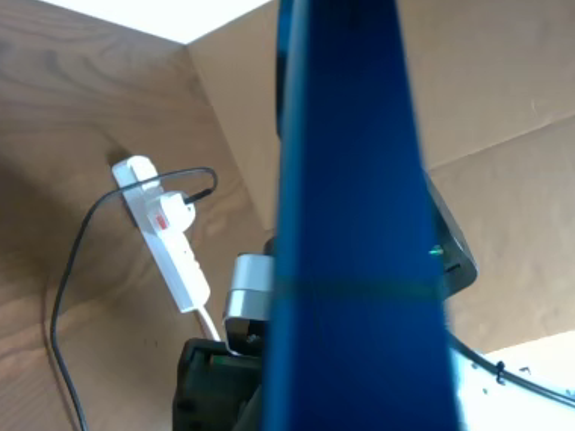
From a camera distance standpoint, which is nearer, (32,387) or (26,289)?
(32,387)

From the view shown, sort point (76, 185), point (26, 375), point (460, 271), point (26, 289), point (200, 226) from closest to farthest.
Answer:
point (460, 271) → point (26, 375) → point (26, 289) → point (76, 185) → point (200, 226)

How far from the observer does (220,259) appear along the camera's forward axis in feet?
2.648

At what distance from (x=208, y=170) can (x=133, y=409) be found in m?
0.480

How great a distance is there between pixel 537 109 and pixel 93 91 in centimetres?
73.3

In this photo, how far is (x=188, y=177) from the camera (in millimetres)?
807

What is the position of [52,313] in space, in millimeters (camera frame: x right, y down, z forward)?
(-208, 88, 444)

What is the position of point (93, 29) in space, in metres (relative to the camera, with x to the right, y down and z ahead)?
(-0.267, -0.257, 0.701)

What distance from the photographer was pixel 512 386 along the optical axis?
0.329 meters

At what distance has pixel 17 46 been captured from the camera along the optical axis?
21.14 inches

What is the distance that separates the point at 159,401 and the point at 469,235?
0.664 metres

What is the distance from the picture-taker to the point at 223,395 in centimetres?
19.4

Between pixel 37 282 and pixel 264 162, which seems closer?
pixel 37 282

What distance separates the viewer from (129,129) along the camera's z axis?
2.268 feet

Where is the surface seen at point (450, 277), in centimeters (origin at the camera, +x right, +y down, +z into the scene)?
(9.1, 3.5, 26.8)

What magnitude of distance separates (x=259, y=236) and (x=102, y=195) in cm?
47.2

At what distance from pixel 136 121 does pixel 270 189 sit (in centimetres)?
38.3

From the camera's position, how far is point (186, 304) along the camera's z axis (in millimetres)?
639

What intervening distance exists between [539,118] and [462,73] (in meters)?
0.162

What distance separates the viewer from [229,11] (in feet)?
3.069

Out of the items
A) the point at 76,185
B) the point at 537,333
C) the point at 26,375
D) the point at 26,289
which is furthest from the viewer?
the point at 537,333

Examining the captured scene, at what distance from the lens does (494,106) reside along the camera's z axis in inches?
34.72
